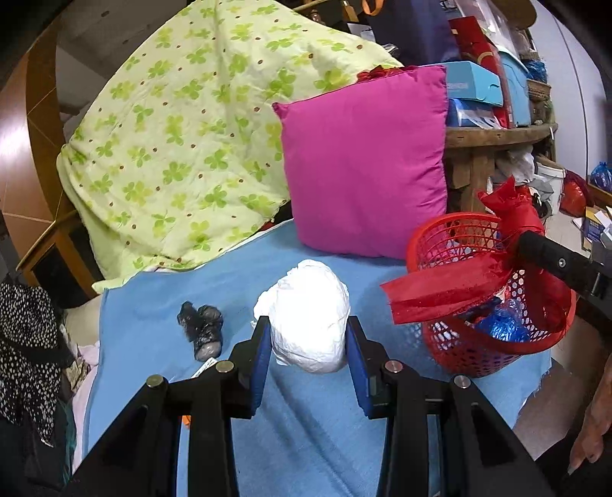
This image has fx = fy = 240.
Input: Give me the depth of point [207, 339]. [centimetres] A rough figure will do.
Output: 38 centimetres
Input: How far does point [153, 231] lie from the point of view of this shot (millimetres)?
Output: 759 millimetres
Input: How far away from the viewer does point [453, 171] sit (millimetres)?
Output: 437 millimetres
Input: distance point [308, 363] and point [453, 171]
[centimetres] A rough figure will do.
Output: 54 centimetres
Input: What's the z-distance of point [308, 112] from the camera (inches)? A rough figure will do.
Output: 16 inches
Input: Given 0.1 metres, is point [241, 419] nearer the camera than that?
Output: no
